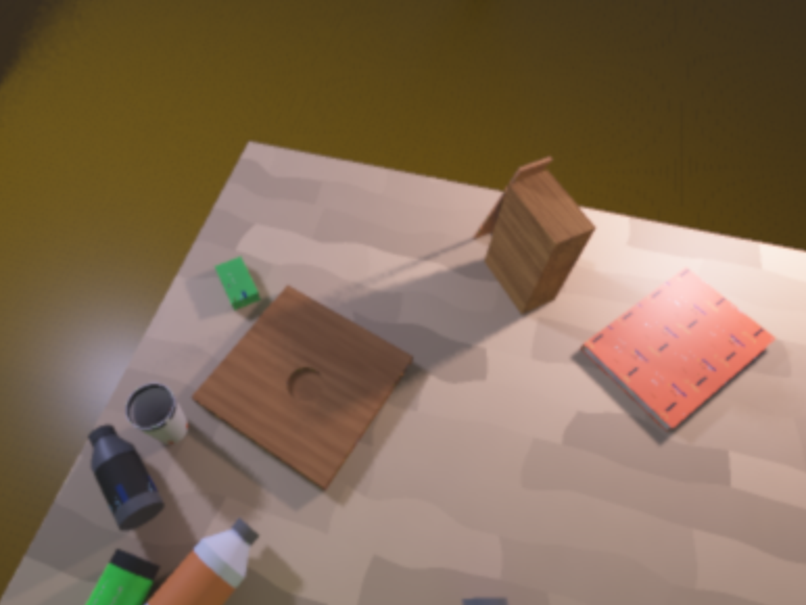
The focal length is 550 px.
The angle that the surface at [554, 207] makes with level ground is 0°.
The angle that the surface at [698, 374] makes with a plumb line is 90°.
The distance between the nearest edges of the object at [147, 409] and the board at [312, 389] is 2.0 centimeters.
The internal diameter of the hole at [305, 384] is 4.6 centimeters.
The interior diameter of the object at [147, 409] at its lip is 5.3 centimeters.
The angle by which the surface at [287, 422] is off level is 0°.
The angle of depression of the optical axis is 58°.
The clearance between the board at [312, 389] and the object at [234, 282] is 2.4 centimeters.
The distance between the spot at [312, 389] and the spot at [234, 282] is 19.5 centimeters.
